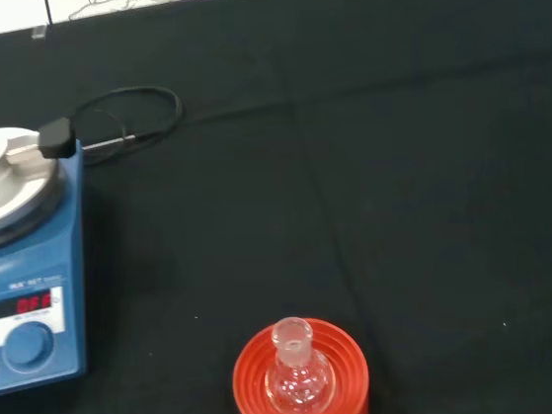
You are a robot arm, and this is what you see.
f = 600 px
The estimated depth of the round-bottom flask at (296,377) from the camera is 0.41 meters.
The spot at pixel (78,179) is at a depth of 0.59 meters.
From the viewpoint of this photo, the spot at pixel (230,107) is 0.75 meters away.
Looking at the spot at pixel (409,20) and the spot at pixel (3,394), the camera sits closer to the spot at pixel (3,394).
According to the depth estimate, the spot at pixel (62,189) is 0.57 meters from the camera.
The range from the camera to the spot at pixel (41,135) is 0.55 meters.
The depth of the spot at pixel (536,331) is 0.49 meters.
